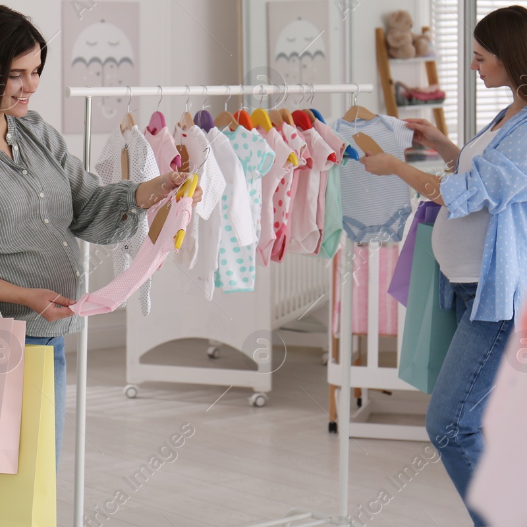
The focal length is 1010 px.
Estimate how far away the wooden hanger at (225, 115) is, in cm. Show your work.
Endpoints: (227, 85), (227, 128)
Actual span ~ 10.8 cm
Span in pixels = 128 - 85 = 43 px
Distance = focal length * actual span / span in pixels = 1010 * 10.8 / 43 = 253.7 cm
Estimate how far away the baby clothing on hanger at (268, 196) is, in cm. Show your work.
Endpoints: (275, 128), (266, 265)
Actual span ~ 34.3 cm
Span in pixels = sqrt((275 - 266)**2 + (265 - 128)**2) = 137 px
Distance = focal length * actual span / span in pixels = 1010 * 34.3 / 137 = 252.9 cm
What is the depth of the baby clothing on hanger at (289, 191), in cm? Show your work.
Endpoints: (282, 109), (282, 258)
Actual span ~ 37.9 cm
Span in pixels = 258 - 109 = 149 px
Distance = focal length * actual span / span in pixels = 1010 * 37.9 / 149 = 256.9 cm
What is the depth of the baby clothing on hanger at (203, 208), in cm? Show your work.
Endpoints: (185, 114), (189, 269)
Actual span ~ 36.9 cm
Span in pixels = sqrt((189 - 185)**2 + (269 - 114)**2) = 155 px
Distance = focal length * actual span / span in pixels = 1010 * 36.9 / 155 = 240.4 cm
